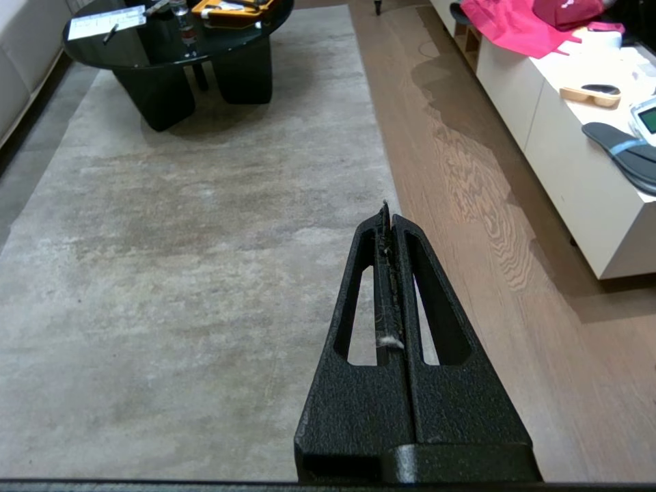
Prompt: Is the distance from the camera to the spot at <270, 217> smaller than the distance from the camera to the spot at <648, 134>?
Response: No.

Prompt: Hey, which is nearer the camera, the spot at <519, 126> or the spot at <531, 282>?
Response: The spot at <531, 282>.

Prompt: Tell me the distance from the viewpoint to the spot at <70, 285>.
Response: Roughly 4.8 ft.

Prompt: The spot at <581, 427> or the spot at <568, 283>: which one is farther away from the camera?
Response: The spot at <568, 283>.

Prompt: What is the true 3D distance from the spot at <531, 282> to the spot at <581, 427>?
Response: Roughly 1.4 ft.

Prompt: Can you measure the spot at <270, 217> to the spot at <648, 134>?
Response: Roughly 3.7 ft.

